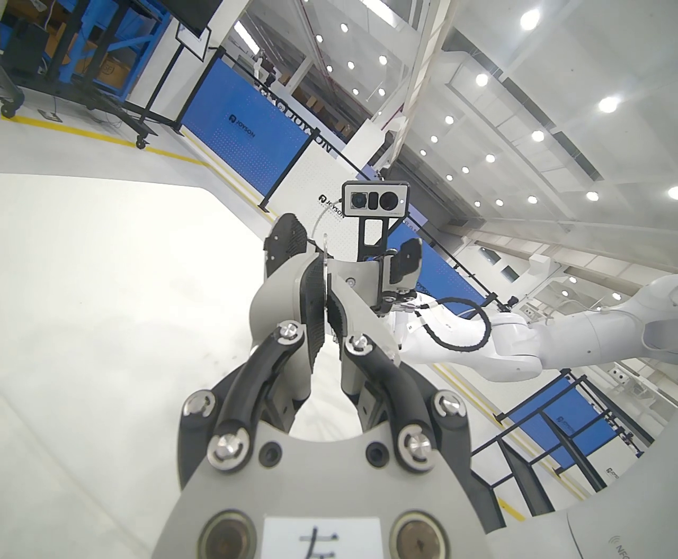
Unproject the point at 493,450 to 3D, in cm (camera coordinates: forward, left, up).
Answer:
(264.6, -178.8, -186.9)

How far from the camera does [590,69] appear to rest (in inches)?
83.90

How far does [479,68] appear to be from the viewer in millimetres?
3216

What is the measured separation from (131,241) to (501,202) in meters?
6.776

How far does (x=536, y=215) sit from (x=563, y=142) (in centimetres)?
212.0

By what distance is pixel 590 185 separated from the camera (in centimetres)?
352.7

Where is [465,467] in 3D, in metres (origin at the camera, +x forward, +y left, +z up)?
(0.065, -0.036, -0.050)

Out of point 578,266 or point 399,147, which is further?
point 399,147

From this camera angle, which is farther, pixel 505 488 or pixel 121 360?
pixel 505 488

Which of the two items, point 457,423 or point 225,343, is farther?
point 225,343

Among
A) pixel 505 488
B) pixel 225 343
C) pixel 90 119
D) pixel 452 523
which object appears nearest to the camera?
pixel 452 523

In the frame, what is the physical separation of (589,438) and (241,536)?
207.31 inches

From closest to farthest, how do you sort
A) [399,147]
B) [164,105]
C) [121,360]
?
[121,360]
[164,105]
[399,147]

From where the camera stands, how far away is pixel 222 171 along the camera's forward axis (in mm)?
3093

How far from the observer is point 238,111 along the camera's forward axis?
2872mm

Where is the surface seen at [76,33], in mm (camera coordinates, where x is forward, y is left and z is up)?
(1411, 1680, 1626)

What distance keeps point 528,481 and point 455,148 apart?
5486 mm

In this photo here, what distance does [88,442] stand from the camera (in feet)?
0.549

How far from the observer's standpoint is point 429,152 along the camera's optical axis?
5707 mm

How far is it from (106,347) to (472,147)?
5943 millimetres

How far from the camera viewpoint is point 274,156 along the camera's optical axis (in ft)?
9.898

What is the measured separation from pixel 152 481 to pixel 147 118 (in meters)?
3.377

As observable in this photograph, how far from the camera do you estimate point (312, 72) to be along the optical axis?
5.446 m
